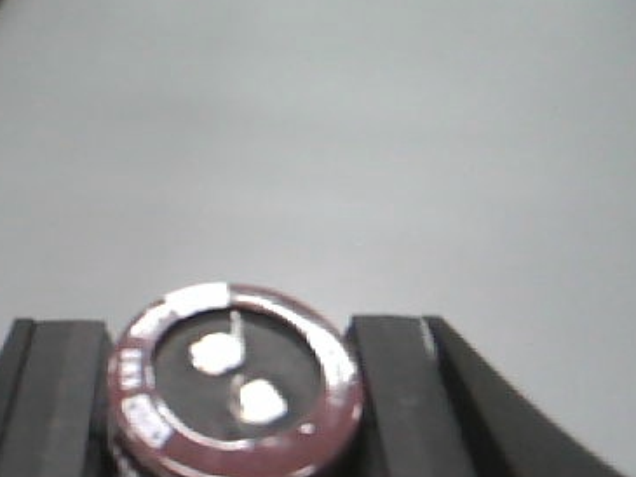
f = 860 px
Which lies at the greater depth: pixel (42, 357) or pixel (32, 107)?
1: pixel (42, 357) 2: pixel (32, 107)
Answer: 2: pixel (32, 107)
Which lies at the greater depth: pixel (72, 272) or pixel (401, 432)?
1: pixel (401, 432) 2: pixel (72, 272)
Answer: 2: pixel (72, 272)
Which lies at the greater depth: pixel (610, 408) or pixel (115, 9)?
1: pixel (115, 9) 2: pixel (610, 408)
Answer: 1: pixel (115, 9)
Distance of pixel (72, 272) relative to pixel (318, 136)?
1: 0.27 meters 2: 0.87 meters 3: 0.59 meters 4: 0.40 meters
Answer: 3: 0.59 meters
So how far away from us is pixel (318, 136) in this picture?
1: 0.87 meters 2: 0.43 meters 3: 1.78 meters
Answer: 3: 1.78 meters
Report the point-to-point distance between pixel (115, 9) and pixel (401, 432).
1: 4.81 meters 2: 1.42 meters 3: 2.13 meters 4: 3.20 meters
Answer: 3: 2.13 meters
